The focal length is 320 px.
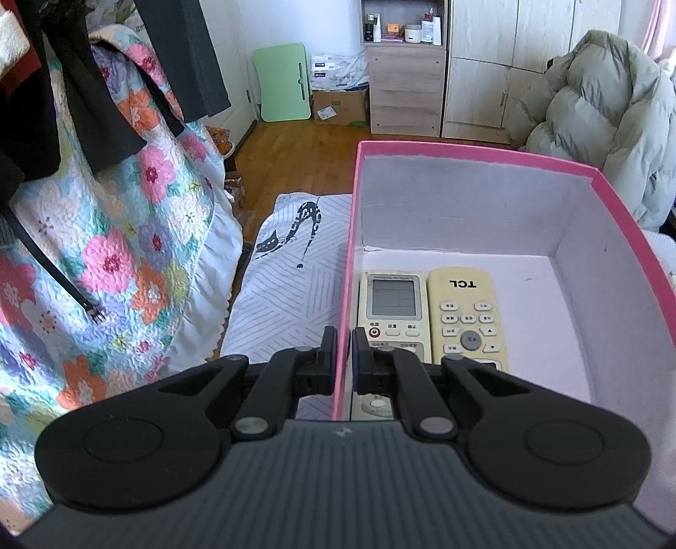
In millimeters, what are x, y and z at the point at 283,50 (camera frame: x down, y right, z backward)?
(-1494, -377, -1807)

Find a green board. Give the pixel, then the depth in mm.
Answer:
(283, 82), 2006 mm

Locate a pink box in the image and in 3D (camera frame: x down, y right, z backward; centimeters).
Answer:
(472, 152), at (-8.0, 9.7, -20.1)

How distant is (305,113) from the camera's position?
85.56 inches

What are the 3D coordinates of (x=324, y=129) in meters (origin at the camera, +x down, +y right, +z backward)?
(-0.940, -0.090, -2.057)

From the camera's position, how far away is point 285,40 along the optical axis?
1.76 meters

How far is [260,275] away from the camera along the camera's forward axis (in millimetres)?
275

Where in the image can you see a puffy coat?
[599,123]

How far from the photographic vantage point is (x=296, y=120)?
2.19 metres

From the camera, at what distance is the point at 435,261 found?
0.28 m

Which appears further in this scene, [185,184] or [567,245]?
[185,184]

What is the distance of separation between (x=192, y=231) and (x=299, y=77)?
160.8 cm

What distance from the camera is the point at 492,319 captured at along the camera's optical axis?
0.21 metres

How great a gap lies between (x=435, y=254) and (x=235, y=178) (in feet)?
4.80

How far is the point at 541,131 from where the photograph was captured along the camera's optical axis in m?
0.88

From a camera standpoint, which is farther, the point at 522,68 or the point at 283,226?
the point at 522,68

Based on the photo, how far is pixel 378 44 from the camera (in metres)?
1.48

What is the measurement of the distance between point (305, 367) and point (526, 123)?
1.38 meters

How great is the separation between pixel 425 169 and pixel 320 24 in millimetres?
2086

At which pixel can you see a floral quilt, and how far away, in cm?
[110,236], 57.4 cm

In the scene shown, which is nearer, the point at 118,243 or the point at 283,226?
the point at 283,226

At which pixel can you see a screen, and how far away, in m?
[390, 304], 0.231 m
